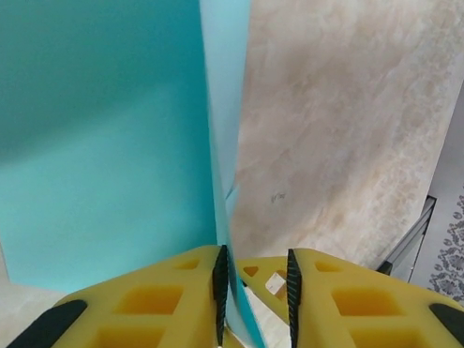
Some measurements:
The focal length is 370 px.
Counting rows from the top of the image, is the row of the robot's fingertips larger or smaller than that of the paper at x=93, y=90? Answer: larger
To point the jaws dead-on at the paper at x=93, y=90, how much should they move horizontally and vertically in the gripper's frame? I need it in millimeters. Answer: 51mm to the left, 33mm up
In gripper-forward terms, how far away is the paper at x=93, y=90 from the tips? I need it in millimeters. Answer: 38mm
